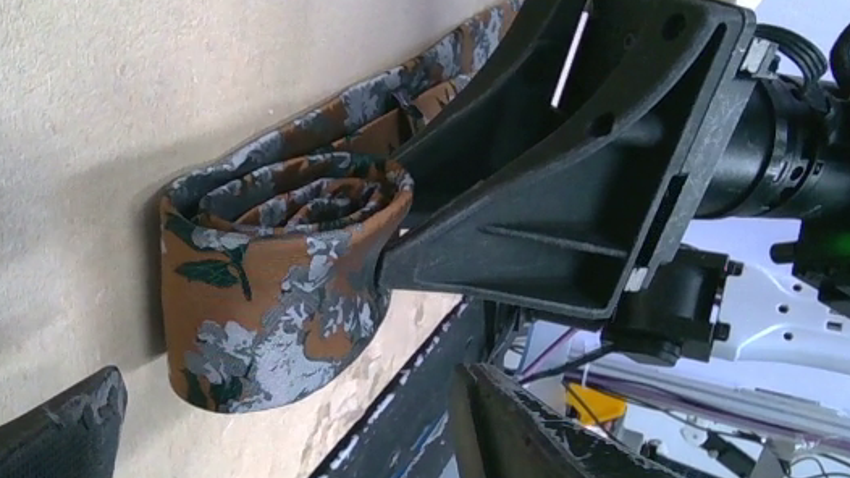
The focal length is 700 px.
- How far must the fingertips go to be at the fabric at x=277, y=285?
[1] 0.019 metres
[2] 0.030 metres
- 2
